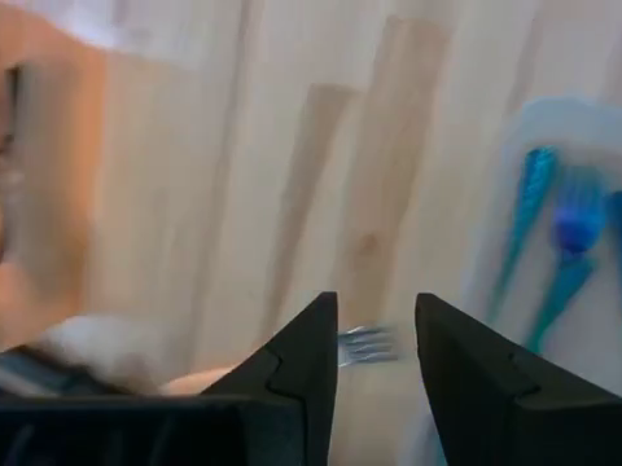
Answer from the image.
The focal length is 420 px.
What's the lateral misalignment of the fork at (582, 193) relative to the jaws?
1: 13.1 centimeters to the right
2: 13.1 centimeters to the left
1

Would the fork at (582, 193) remain out ahead of the end effector after it moves 20 centimeters forward?
1: No
2: Yes
1

